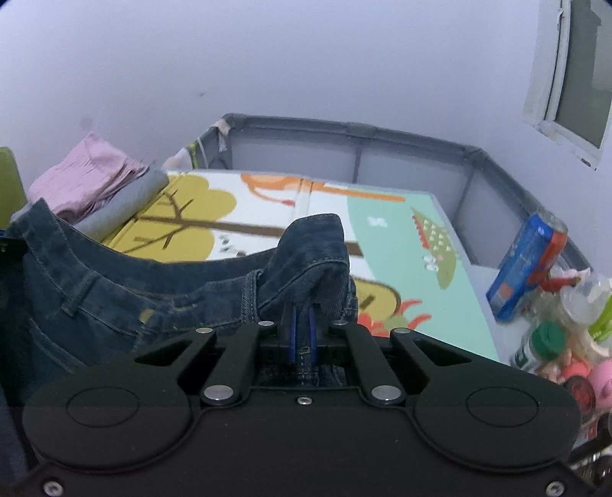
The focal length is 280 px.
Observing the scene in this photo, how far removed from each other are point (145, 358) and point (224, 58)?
5.135ft

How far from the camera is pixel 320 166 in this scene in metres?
1.514

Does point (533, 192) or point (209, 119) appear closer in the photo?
point (533, 192)

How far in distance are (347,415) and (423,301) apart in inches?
13.45

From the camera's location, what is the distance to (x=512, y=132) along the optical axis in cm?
106.1

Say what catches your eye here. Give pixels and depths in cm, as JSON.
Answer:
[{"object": "blue box", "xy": [528, 264], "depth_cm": 28.2}, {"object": "play mat", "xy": [402, 229], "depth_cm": 47.8}]

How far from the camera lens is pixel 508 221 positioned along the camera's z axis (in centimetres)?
109.4

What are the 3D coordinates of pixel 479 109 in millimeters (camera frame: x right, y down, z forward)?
(938, -737, 1177)

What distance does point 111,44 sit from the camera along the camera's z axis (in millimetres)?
1089

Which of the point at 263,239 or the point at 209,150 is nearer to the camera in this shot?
the point at 263,239

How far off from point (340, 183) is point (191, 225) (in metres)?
0.323

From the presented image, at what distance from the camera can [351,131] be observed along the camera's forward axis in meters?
1.364

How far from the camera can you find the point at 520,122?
998 millimetres

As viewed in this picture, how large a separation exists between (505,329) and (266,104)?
1430mm

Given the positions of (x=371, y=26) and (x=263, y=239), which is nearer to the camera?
(x=263, y=239)

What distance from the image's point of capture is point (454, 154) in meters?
1.332

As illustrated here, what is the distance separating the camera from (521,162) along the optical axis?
100.9 cm

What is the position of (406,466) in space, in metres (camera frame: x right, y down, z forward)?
(0.018, 0.037, 0.037)
